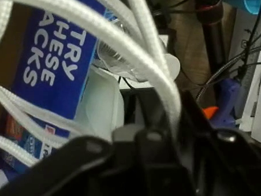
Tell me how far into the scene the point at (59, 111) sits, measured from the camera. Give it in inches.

Around 11.8 inches.

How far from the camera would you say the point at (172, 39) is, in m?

Somewhere near 0.637 metres.

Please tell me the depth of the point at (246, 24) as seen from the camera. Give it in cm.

It's about 69.9 centimetres away.

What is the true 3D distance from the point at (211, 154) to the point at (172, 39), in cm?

My estimate is 52.0 centimetres.

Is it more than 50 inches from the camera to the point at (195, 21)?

no

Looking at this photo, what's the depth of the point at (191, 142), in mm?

It's 145 millimetres away.

